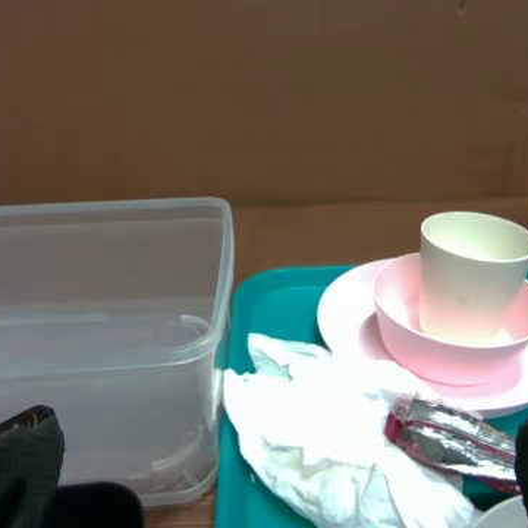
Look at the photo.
Q: The white cup at 477,264 lands on which side, left or right, if the image is flipped side-to-side? Answer in JSON.
A: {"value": "left"}
Q: Scanning sideways across the image, starting from which edge, left or right, would the white cup at 477,264 turn up sooner? Answer in JSON.
A: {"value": "right"}
